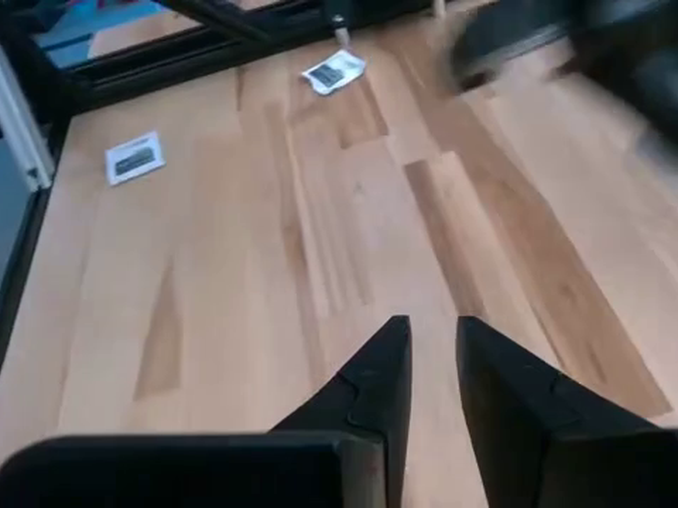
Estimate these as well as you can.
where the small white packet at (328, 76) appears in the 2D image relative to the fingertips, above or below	above
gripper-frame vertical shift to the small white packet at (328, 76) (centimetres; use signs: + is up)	6.2
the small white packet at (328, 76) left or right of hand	left
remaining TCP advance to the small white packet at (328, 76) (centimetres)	38.4
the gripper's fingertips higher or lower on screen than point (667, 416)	higher
